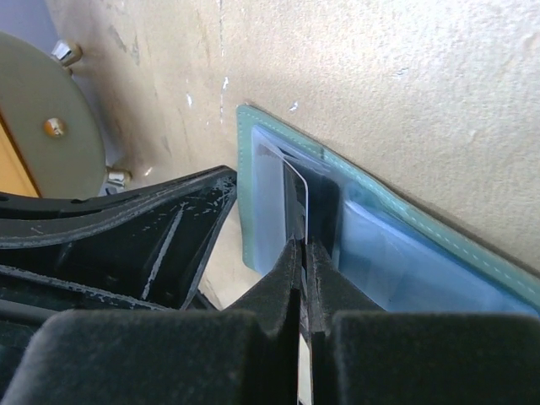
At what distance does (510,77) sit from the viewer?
7.7 cm

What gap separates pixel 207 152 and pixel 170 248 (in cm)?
7.6

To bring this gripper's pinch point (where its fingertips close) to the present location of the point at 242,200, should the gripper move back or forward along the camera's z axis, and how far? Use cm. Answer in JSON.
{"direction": "forward", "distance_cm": 5.6}

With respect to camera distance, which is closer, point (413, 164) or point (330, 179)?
point (413, 164)

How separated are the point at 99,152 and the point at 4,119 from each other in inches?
3.59

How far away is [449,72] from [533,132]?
0.083ft

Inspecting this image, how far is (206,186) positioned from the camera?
0.637ft

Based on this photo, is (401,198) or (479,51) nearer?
(479,51)

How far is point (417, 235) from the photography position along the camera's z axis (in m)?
0.113

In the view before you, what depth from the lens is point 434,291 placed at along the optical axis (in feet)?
0.367

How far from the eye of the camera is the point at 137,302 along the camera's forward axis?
181mm

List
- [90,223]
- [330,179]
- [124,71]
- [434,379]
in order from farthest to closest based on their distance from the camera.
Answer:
[124,71] → [90,223] → [330,179] → [434,379]

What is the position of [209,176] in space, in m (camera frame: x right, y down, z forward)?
(-0.031, -0.013, 0.195)

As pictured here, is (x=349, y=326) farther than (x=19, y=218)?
No

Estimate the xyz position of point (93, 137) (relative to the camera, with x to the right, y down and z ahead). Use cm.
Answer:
(-20.1, -7.5, 44.2)

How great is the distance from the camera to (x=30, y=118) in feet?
1.318

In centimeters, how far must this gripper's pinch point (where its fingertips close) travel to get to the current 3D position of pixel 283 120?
5.4

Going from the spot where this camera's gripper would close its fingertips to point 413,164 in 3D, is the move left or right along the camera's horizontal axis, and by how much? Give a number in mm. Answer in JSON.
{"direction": "right", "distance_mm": 29}

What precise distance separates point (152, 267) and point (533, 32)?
0.576 ft

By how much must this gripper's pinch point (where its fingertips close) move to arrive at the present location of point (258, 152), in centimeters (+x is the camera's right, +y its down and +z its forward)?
(-1.9, -4.1, 2.7)

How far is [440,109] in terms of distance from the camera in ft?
0.311

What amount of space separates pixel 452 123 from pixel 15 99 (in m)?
0.433

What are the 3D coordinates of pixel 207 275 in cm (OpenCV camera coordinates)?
(-6.0, 7.1, 36.5)

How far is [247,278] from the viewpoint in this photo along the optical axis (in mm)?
274

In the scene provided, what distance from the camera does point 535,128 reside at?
7.6cm

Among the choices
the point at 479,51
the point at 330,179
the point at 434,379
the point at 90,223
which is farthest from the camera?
the point at 90,223
